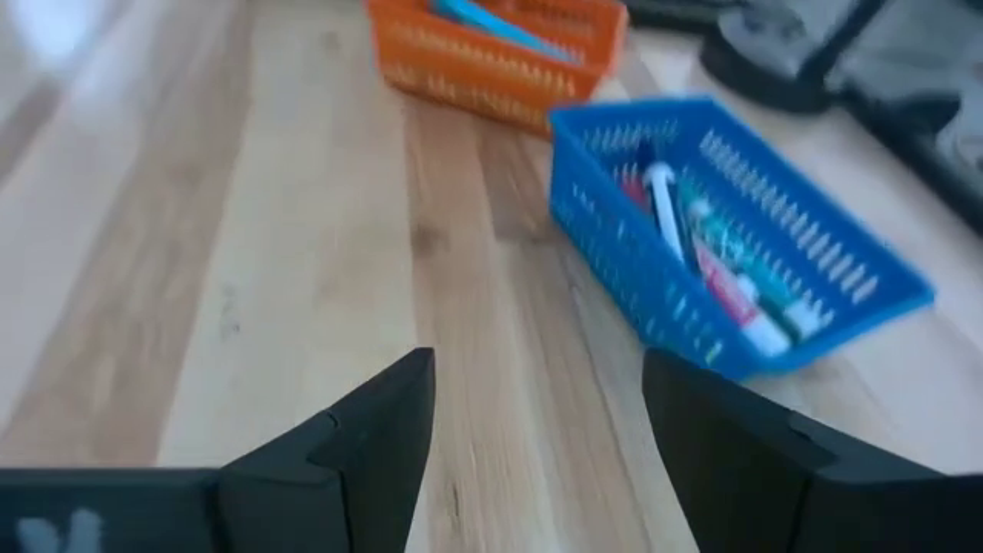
To pick up the blue basket at (857, 284), how wide is it across?
Answer:
0.153 m
